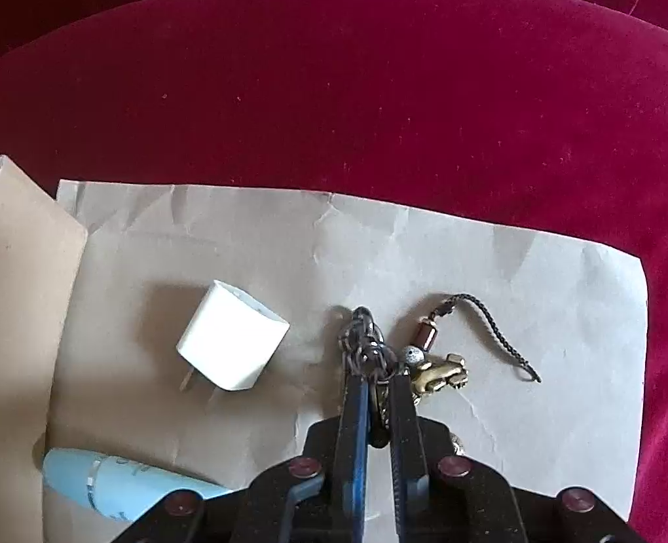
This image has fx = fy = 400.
[INFO] the spot at [296, 232] / the spot at [175, 225] distance (mm): 60
[INFO] greater camera distance (the spot at [113, 264], the spot at [189, 50]): spot at [189, 50]
[INFO] pixel of the pale blue tube: [116, 481]
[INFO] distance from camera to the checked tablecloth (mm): not in view
[INFO] estimated 3D distance, the spot at [374, 515] to the white cube-shaped plug adapter at [231, 347] (mm): 78
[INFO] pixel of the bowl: not visible
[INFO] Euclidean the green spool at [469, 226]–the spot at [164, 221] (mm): green spool not found
